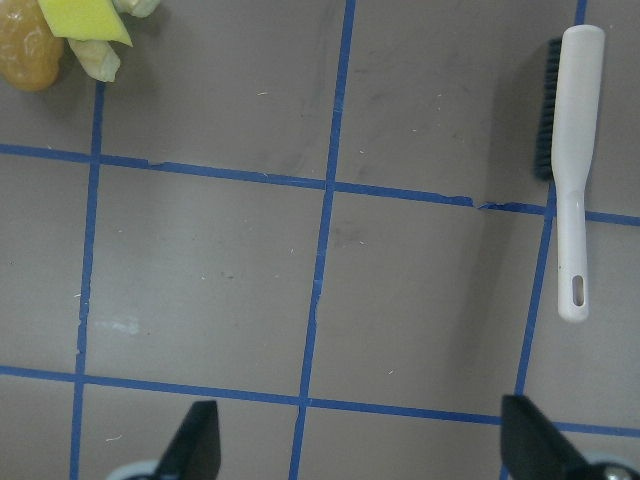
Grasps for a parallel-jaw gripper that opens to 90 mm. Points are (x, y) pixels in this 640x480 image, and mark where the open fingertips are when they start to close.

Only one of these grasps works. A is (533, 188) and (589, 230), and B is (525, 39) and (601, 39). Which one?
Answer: A

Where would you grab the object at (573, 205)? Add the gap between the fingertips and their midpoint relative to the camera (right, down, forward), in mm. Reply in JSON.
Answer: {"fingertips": [[521, 174], [601, 167]], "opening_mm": 81, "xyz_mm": [237, -69, 456]}

